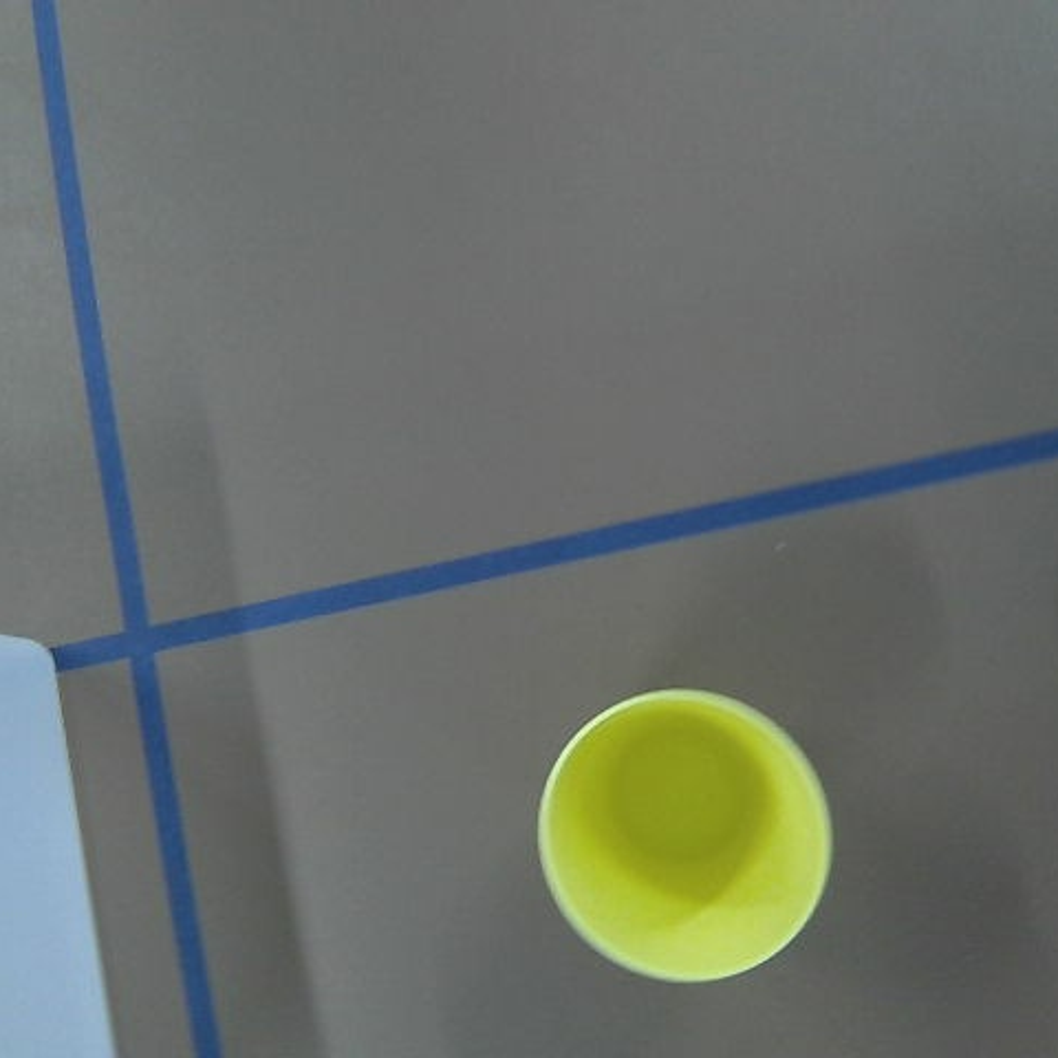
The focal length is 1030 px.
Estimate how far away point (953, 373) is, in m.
0.341
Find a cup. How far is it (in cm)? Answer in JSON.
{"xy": [684, 834], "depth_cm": 34.0}
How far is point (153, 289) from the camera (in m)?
0.387
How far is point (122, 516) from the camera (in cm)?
38.2
